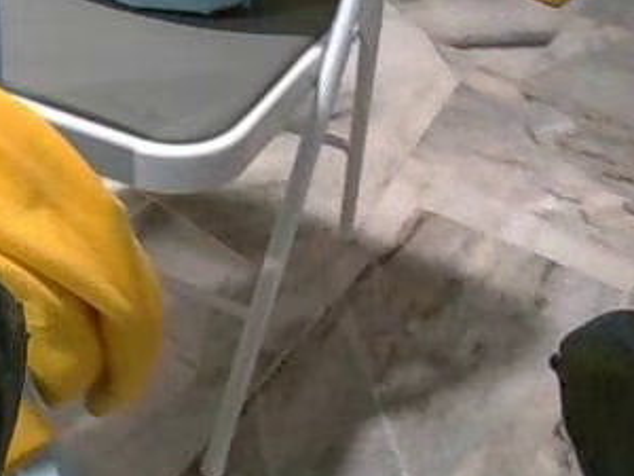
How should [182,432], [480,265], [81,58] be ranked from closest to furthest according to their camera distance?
[81,58] → [182,432] → [480,265]

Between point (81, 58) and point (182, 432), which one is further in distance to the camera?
point (182, 432)

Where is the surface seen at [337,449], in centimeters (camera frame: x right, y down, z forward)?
(2.2, 24.8, 98.1)

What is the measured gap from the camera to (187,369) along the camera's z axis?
3.394ft

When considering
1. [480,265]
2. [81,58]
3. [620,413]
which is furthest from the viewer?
[480,265]

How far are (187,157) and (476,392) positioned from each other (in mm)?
555

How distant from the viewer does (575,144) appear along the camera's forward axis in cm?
145.1

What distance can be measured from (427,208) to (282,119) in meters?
0.569

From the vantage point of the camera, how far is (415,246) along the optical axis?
123.8cm

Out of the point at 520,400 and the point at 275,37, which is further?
the point at 520,400

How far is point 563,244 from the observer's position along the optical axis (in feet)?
4.192

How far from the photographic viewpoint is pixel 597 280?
1.233 m

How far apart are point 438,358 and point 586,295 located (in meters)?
0.255

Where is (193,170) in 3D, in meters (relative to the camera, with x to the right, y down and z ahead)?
(-0.100, -0.053, 0.684)

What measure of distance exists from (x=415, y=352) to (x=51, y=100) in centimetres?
59.0

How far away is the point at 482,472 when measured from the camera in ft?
3.237

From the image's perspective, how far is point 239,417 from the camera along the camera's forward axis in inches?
39.18

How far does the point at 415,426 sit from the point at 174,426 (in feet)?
0.944

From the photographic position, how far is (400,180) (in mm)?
1336

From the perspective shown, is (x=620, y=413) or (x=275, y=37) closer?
(x=620, y=413)

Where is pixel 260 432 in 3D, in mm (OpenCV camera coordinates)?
(-67, 230, 983)

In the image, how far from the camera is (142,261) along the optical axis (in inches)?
12.14

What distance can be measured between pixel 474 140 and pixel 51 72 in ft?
2.786
